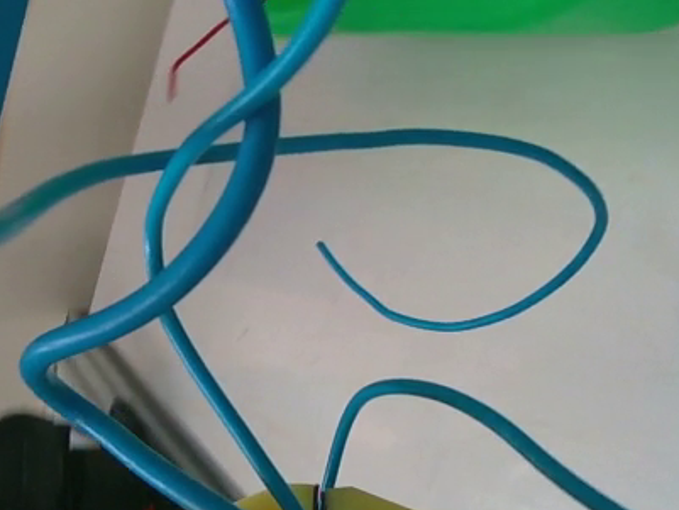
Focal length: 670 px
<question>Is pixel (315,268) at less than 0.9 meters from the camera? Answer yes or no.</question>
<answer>yes</answer>
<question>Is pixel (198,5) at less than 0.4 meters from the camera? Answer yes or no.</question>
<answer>no</answer>
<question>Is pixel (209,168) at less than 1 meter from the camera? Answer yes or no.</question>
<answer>yes</answer>
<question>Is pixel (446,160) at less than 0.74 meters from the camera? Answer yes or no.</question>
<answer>yes</answer>
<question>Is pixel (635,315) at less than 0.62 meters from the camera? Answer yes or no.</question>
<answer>yes</answer>
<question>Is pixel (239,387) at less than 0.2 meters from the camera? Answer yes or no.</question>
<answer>no</answer>
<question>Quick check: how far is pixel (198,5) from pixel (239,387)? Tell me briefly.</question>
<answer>Estimated: 0.391 meters.</answer>
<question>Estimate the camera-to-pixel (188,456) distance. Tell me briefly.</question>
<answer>Roughly 0.511 meters.</answer>
